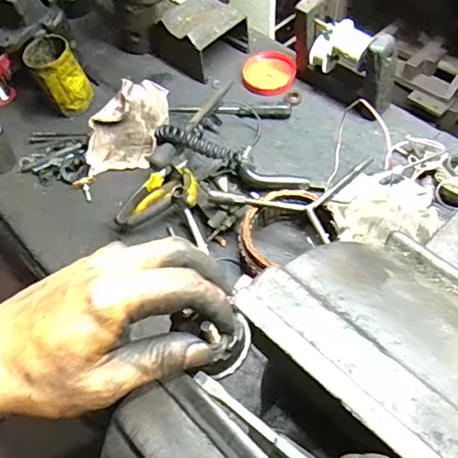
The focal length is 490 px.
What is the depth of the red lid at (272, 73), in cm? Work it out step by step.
Endpoints: (241, 73), (296, 73)
Actual span ≈ 9.5 cm
Apparent span = 296 - 241 = 55 px
Depth = focal length · actual span / apparent span = 490 · 9.5 / 55 = 84.6 cm
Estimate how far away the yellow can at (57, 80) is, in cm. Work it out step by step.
Endpoints: (35, 37), (85, 111)
Actual span ≈ 14.7 cm
Apparent span = √((85 - 35)² + (111 - 37)²) = 89 px
Depth = focal length · actual span / apparent span = 490 · 14.7 / 89 = 80.9 cm
